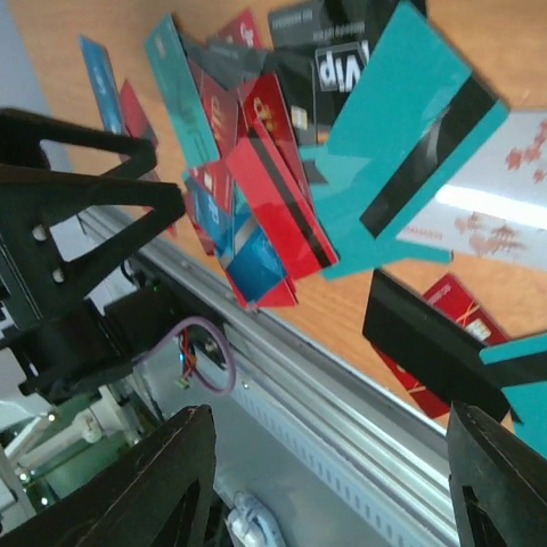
Prompt: Suppose the black card located at column 337, row 33 stays put and the red card located at column 242, row 31 gets nudged toward it. Seen from the camera, does the red card located at column 242, row 31 slide left or right?
Response: Right.

Prompt: Suppose the red card located at column 242, row 31 was the goal and the gripper had been traveling to the right as the camera sees it. Has it overshot or stopped short?
Response: Overshot.

